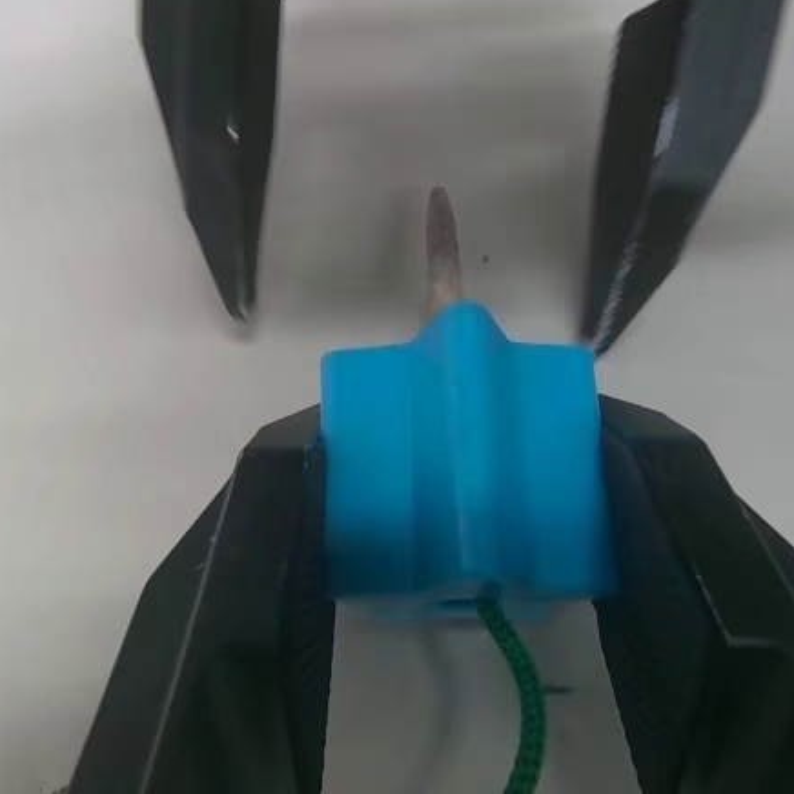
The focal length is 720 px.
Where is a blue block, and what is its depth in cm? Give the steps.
Position in the image: (465, 485)
Opposite edges: (445, 310), (474, 600)
Size in pixels = sqrt((474 - 445)**2 + (600 - 310)**2) = 291 px
Actual size ~ 3.0 cm
Distance from the camera = focal length * actual size / size in pixels = 720 * 3.0 / 291 = 7.4 cm
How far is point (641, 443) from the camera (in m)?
0.07
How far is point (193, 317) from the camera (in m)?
0.11
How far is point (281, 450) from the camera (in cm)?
7.5
